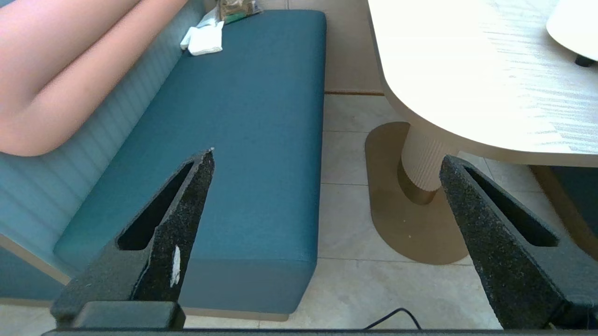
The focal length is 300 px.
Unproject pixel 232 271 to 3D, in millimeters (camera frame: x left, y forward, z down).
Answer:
(130, 593, 197)

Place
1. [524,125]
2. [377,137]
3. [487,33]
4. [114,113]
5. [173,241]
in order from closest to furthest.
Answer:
[173,241] < [524,125] < [487,33] < [114,113] < [377,137]

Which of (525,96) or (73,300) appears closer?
(73,300)

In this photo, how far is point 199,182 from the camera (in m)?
0.12

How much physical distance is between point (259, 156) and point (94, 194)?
0.37 metres

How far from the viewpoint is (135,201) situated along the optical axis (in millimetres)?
646

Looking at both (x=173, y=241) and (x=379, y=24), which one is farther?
(x=379, y=24)

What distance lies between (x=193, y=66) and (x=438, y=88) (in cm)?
84.0

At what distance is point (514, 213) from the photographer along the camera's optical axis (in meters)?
0.10

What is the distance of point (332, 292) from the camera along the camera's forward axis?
918mm

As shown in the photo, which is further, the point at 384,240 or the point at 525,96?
the point at 384,240

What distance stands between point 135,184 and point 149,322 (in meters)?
0.70

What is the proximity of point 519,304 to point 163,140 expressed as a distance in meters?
0.81

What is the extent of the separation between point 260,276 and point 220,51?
0.81 m

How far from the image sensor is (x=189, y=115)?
833 millimetres

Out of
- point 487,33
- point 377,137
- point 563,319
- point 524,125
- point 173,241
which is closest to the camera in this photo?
point 563,319

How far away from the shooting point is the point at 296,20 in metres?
1.22

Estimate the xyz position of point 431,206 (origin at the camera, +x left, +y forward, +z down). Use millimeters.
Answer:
(-483, 1107, 129)

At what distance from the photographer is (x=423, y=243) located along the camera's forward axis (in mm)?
1014

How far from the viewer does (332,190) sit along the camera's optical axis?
1.18 meters

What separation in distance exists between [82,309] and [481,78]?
50.0 centimetres

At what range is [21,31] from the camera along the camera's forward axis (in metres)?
0.52

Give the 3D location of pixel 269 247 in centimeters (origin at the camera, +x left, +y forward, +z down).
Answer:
(5.5, 55.5, 13.8)
